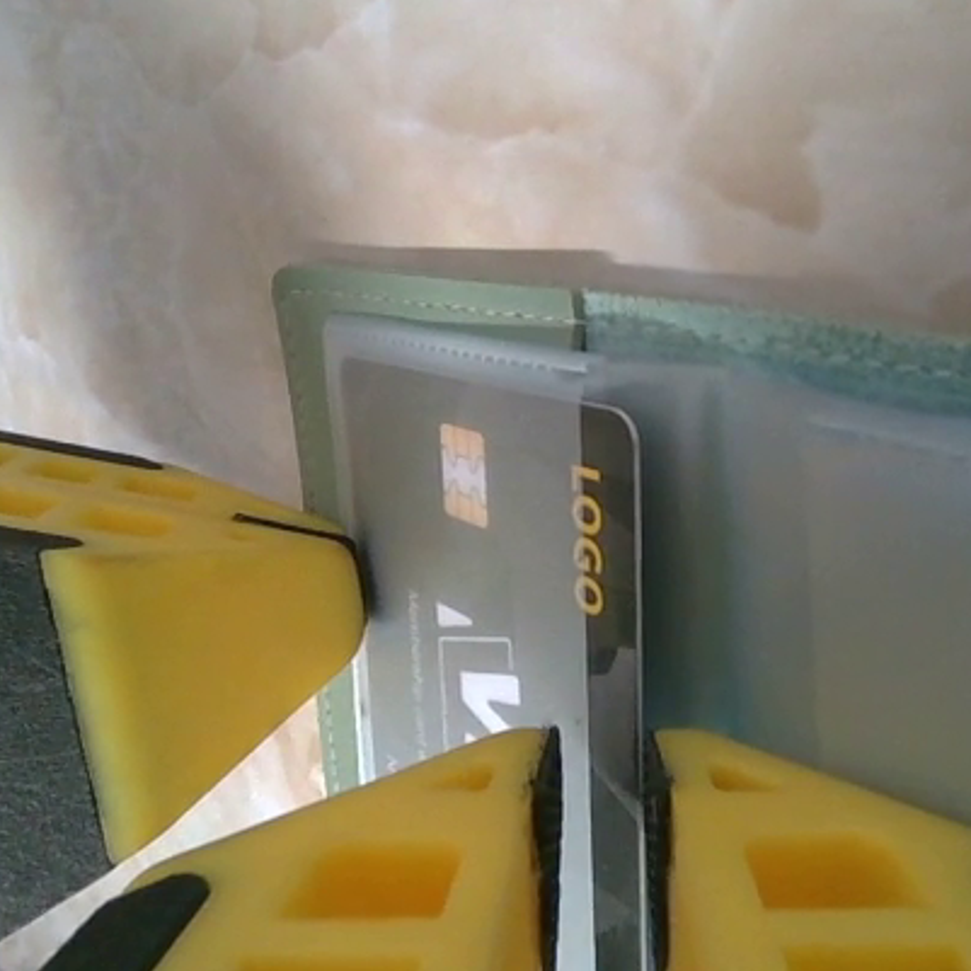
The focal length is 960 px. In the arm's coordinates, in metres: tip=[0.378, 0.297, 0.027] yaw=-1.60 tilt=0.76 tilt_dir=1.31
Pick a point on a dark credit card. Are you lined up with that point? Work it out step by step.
Dark credit card: pixel (492, 490)
Going straight down, the gripper lands at: (624, 760)
Offset right in the image ~ -0.021 m
Offset up in the image ~ 0.022 m
Image right, in the arm's axes = (cos(yaw), sin(yaw)) = (cos(-1.60), sin(-1.60)) = (-0.029, -1.000)
Image up, in the arm's axes = (-sin(yaw), cos(yaw)) = (1.000, -0.029)
Move = offset right * image right + offset up * image up = -0.021 * (-0.029, -1.000) + 0.022 * (1.000, -0.029) = (0.023, 0.020) m
Target = tip + move = (0.378, 0.297) + (0.023, 0.020) = (0.401, 0.317) m
Distance to move = sqrt(0.023**2 + 0.020**2) = 0.030 m
Lined up (within 0.02 m)? 0.030 >= 0.02, so no
